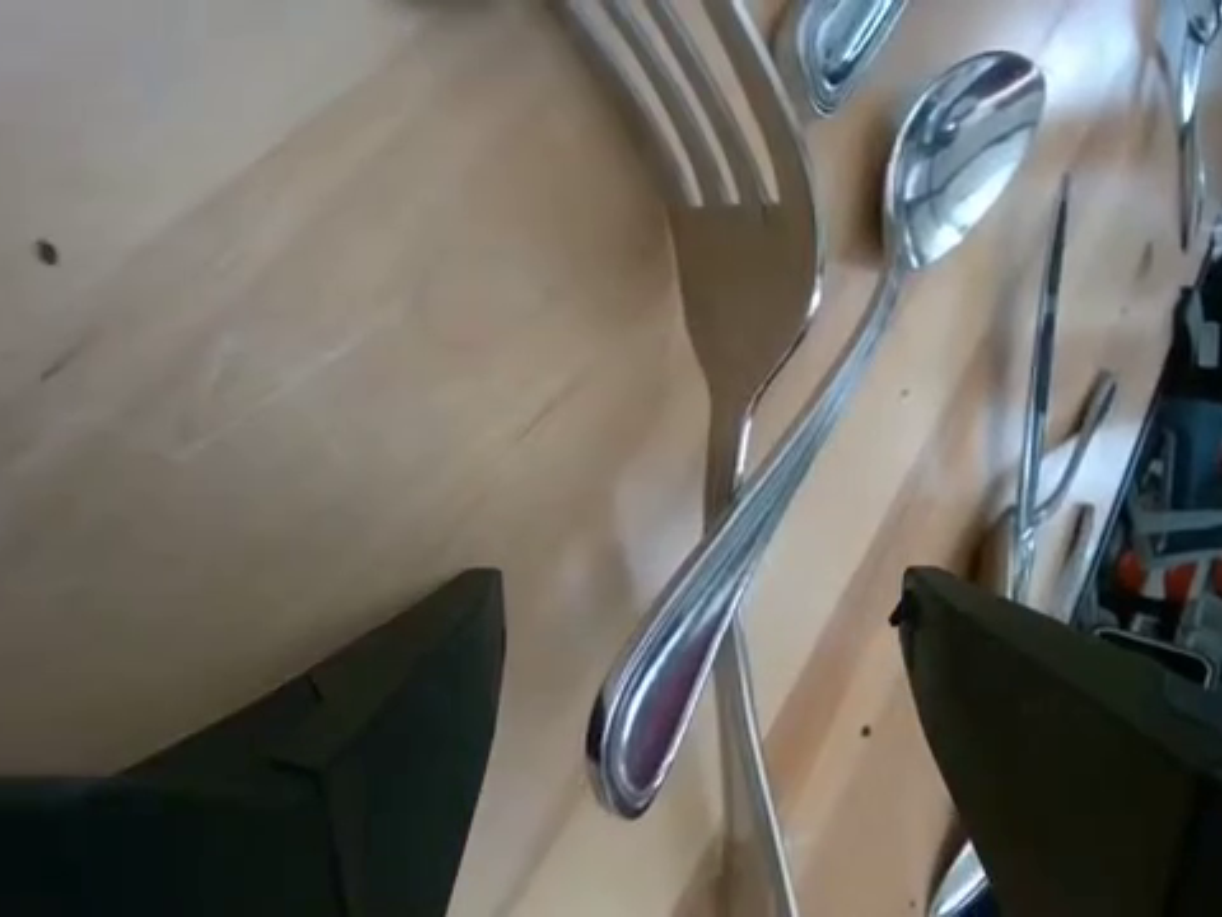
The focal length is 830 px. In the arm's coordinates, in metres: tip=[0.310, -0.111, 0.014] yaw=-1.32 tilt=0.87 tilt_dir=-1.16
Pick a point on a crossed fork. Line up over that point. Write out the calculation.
Crossed fork: pixel (706, 189)
Where the gripper would land: (688, 609)
Error right in the picture ≈ 0.012 m
Error up in the picture ≈ 0.055 m
Picture right, in the arm's axes = (cos(yaw), sin(yaw)) = (cos(-1.32), sin(-1.32)) = (0.248, -0.969)
Picture up, in the arm's axes = (-sin(yaw), cos(yaw)) = (0.969, 0.248)
Move = error right · picture right + error up · picture up = 0.012 · (0.248, -0.969) + 0.055 · (0.969, 0.248) = (0.056, 0.002) m
Target = tip + move = (0.310, -0.111) + (0.056, 0.002) = (0.366, -0.109) m
Distance to move = √(0.056² + 0.002²) = 0.056 m
Lined up before moving (within 0.02 m)? 0.056 ≥ 0.02, so no
